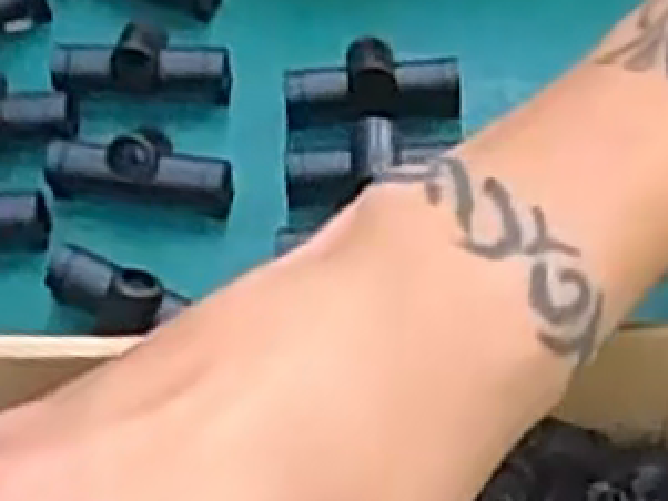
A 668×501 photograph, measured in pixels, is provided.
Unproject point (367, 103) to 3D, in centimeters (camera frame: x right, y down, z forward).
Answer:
(0.9, -4.1, 41.8)

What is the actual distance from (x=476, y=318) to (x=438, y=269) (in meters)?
0.011

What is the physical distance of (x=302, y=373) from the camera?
246 millimetres

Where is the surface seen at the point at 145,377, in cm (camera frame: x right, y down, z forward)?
(-3.1, 2.1, 25.3)

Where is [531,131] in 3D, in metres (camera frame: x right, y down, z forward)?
(0.037, -0.022, 0.278)

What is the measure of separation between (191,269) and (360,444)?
18.1cm

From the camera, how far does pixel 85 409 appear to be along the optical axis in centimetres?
25.2

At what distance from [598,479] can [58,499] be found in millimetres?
125

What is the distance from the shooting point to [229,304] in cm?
26.0

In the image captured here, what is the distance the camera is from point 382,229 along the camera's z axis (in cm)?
26.2

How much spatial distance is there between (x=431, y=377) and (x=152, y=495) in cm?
4.8

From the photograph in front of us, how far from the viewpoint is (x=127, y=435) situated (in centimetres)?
24.5

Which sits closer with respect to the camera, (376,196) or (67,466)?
(67,466)

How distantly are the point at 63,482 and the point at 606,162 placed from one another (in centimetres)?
10.8

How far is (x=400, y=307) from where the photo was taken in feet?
0.823

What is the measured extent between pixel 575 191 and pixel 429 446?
0.052 m

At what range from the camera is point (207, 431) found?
243mm

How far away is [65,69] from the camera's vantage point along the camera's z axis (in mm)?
430

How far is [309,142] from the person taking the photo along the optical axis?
41.7 centimetres
